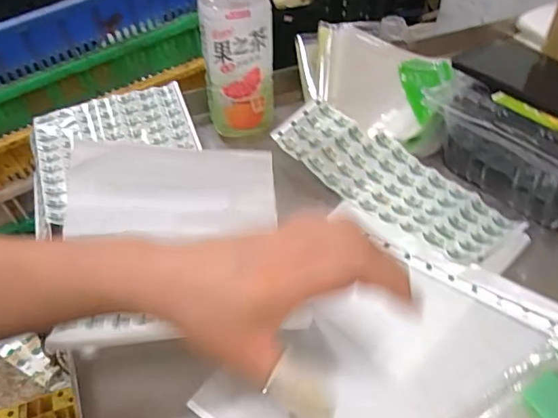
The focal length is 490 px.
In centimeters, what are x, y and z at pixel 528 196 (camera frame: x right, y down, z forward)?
(26.1, -1.5, 54.0)

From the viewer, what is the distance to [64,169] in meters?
0.536

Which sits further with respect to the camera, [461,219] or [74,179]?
[461,219]

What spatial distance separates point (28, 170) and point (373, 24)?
604 millimetres

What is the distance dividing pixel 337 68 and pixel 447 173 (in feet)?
0.710

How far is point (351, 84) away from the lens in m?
0.680

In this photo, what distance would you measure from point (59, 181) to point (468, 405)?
44.1 centimetres

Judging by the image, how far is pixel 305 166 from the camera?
573 mm

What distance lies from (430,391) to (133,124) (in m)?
0.440

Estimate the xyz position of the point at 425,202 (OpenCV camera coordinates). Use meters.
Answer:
(0.153, -0.008, 0.534)

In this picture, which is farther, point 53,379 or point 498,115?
point 53,379

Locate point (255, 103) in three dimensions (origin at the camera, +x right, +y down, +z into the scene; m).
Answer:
(-0.031, -0.132, 0.600)

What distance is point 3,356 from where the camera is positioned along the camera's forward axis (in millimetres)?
1284

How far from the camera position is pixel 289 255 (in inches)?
10.32

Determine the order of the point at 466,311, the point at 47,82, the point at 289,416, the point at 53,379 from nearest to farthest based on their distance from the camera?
the point at 289,416
the point at 466,311
the point at 47,82
the point at 53,379

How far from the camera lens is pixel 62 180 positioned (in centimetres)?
52.1

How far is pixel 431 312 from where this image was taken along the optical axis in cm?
43.6

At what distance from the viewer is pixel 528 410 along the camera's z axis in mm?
364

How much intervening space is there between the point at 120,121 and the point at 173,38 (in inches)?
9.20

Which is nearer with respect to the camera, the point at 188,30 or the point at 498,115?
the point at 498,115

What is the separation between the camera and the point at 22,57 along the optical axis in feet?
2.192

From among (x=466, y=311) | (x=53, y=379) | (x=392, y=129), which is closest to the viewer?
(x=466, y=311)

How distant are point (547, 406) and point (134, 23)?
678 mm
